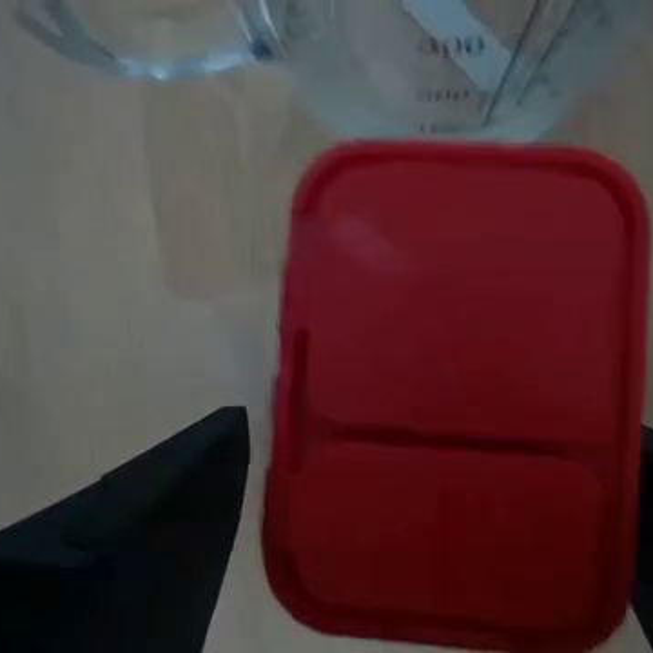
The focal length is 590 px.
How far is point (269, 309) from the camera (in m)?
0.16
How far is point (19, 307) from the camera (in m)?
0.17
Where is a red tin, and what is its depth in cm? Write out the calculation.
Pixel: (459, 392)
Opposite edges: (273, 384), (643, 406)
Apparent size = √((643 - 273)² + (406 - 384)²) = 371 px
Actual size ≈ 4.7 cm
Distance = focal length · actual size / apparent size = 590 · 4.7 / 371 = 7.5 cm
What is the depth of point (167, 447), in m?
0.09
